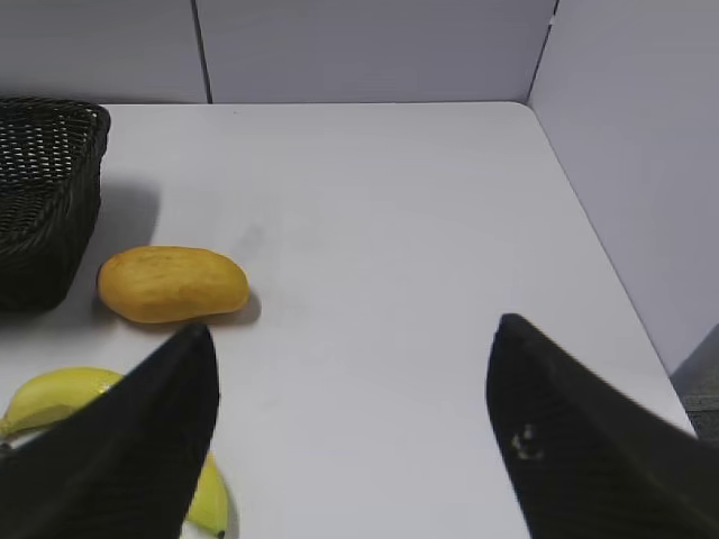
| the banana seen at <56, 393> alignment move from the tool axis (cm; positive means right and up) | (-18.8, -15.7) |
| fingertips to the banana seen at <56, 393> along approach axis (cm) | 18.9 |
